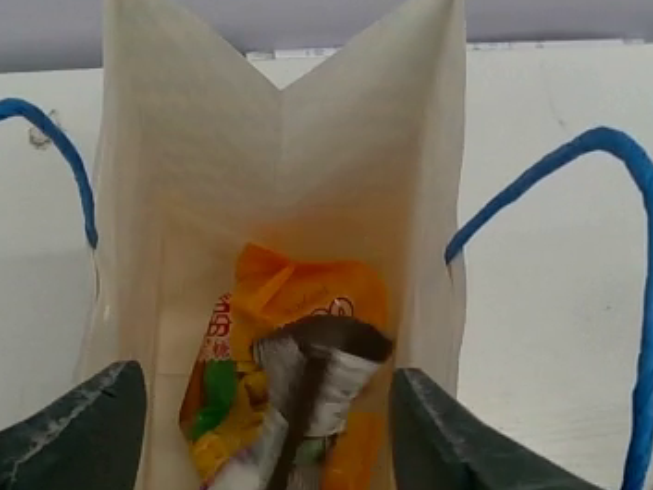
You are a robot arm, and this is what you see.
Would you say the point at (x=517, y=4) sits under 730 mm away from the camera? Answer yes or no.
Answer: yes
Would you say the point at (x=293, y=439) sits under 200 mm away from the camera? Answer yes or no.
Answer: no
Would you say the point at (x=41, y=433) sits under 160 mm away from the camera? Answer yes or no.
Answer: yes
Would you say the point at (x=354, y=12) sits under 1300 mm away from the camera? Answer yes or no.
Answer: yes
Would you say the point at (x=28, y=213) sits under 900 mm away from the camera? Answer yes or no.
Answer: yes
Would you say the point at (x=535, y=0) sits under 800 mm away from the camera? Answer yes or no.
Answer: yes
